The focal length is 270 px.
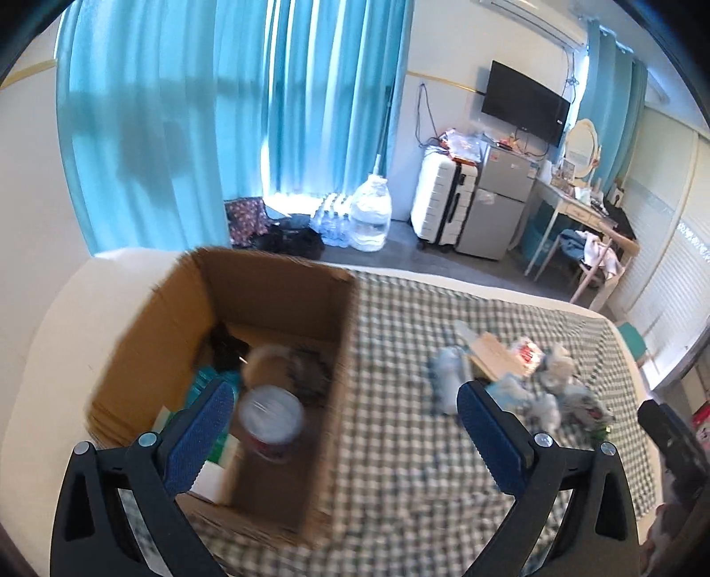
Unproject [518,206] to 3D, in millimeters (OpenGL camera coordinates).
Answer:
(1136, 634, -1440)

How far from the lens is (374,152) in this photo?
68.10 inches

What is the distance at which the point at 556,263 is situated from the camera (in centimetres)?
171.5

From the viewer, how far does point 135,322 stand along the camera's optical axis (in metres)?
0.22

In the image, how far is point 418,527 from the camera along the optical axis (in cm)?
23.2

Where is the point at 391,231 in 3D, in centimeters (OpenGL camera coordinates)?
(33.3, 50.2, -186.1)

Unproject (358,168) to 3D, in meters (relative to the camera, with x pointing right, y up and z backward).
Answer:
(0.106, 0.988, -1.830)

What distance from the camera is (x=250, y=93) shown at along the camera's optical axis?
4.080 feet

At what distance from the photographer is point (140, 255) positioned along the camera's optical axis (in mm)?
499

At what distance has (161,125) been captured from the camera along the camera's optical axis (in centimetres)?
61.6

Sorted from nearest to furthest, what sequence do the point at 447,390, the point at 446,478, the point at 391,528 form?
1. the point at 391,528
2. the point at 446,478
3. the point at 447,390

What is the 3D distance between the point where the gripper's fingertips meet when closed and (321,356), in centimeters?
25.4

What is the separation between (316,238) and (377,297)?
1.21 metres

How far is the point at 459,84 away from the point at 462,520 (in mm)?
2088

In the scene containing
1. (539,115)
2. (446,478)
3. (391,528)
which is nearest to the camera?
(391,528)

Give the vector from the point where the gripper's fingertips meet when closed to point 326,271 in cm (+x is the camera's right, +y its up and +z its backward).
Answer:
(-1.9, 7.0, -16.7)

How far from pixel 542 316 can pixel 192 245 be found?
1268 millimetres

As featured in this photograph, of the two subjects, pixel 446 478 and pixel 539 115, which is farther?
pixel 539 115

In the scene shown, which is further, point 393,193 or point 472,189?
point 393,193

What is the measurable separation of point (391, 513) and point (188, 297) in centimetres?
36.5

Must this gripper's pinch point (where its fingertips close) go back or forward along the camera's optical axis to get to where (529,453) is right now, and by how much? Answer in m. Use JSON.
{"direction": "back", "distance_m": 0.075}

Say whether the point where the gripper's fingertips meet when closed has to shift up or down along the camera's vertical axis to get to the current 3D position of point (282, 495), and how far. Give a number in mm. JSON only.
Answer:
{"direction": "down", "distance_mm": 184}

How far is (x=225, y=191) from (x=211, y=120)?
58.0cm

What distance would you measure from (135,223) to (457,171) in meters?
1.58

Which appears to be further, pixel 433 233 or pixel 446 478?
pixel 433 233

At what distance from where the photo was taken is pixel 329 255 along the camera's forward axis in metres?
1.59

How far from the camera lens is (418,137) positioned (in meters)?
1.57
